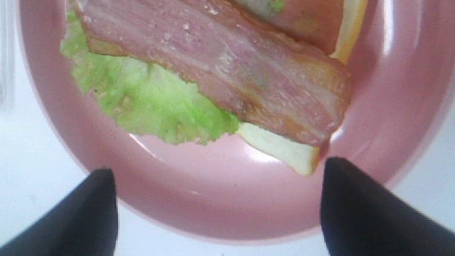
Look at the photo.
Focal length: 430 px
<question>Give the fingertip-relative position of the sandwich, gripper frame.</question>
<answer>left 0 centimetres, up 2 centimetres, forward 8 centimetres</answer>
<question>Give the fingertip-relative position of the pink ham slice near (137, 11), gripper frame.</question>
<answer>left 3 centimetres, up 3 centimetres, forward 10 centimetres</answer>
<question>What is the forward (approach-axis) distance from the jaw tips to the lettuce near (148, 101)?</question>
<answer>10 centimetres</answer>
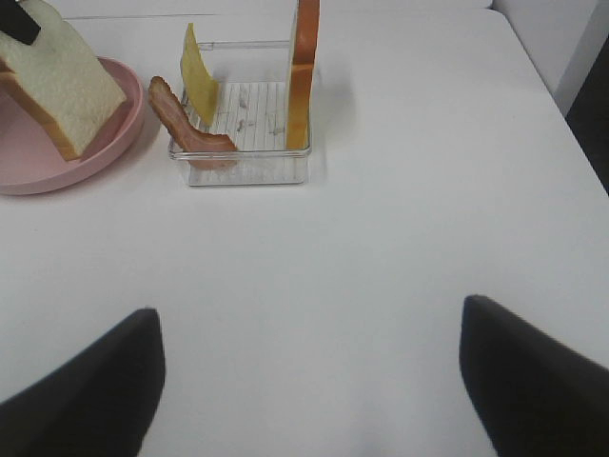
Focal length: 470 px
<question>Give the fingertip-relative position of the bread slice near (53, 76), gripper frame.</question>
<answer>left 22 centimetres, up 3 centimetres, forward 36 centimetres</answer>
